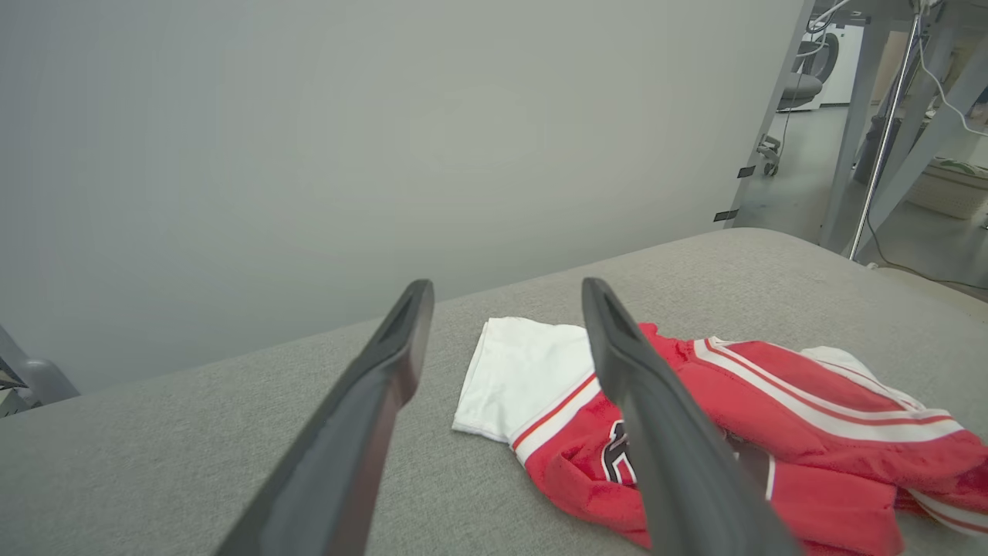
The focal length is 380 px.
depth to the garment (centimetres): 20.7
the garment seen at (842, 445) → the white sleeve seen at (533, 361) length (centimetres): 19.9
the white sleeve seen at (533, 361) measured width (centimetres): 7.9
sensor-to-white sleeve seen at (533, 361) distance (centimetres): 31.0
